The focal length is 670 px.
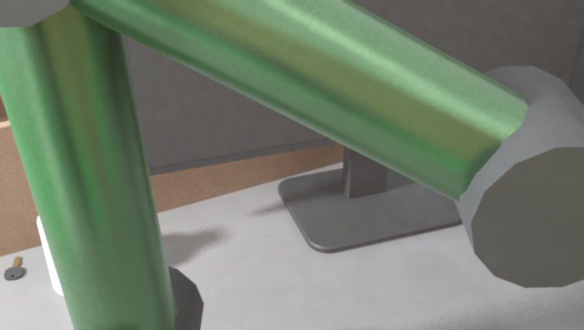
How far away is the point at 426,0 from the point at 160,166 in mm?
364

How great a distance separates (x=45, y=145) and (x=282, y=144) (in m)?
0.43

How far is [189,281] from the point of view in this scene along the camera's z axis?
1.901 ft

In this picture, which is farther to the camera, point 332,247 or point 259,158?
point 259,158

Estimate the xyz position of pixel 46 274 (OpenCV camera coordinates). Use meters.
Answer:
(-0.290, 0.130, 0.793)

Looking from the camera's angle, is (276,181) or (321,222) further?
(276,181)

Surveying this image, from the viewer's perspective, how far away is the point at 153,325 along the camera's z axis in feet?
1.64

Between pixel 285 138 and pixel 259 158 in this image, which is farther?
pixel 259 158

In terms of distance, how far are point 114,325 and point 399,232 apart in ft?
1.47

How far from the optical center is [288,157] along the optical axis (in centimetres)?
95.8

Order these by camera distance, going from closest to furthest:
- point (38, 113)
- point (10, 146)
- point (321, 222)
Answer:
point (38, 113) → point (10, 146) → point (321, 222)

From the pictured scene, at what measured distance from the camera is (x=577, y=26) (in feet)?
2.87

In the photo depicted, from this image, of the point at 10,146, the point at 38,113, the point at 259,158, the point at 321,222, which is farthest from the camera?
the point at 259,158

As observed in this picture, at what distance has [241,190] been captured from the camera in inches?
37.23

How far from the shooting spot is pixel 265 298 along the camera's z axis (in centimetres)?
75.6

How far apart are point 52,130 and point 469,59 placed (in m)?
0.59

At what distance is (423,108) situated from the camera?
38.0cm

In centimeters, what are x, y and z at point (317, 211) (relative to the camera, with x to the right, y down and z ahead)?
(3.4, 6.1, 88.3)

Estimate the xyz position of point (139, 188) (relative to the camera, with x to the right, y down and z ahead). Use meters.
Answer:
(-0.102, 0.015, 0.450)

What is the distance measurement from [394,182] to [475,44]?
0.726ft

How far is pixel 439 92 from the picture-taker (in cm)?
38.3

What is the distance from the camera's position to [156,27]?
0.36 metres

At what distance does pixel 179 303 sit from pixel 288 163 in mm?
438
